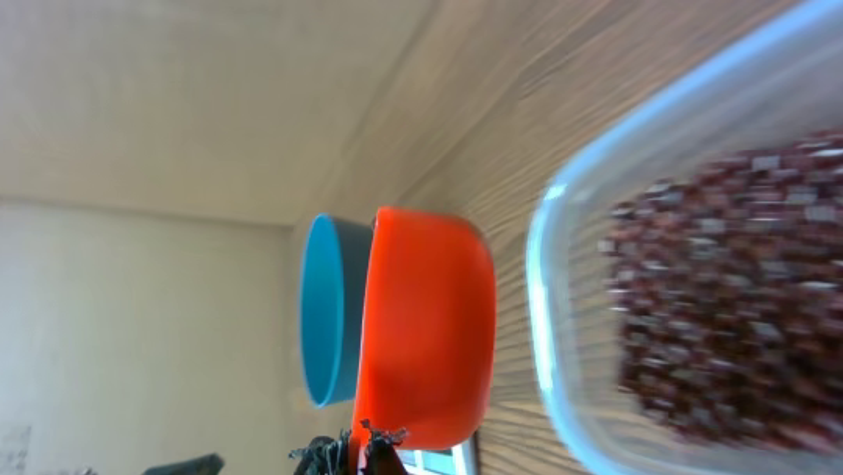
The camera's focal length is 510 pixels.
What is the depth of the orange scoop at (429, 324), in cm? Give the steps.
Physical span ≈ 5.6 cm
Endpoints: (417, 447), (440, 215)
Span in the image = √((440 - 417)² + (447 - 215)²) = 233 px
Depth = focal length × physical span / span in the image = 510 × 5.6 / 233 = 12.3 cm
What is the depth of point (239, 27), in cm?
52.7
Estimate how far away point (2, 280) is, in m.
1.071
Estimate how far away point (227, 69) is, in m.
0.597
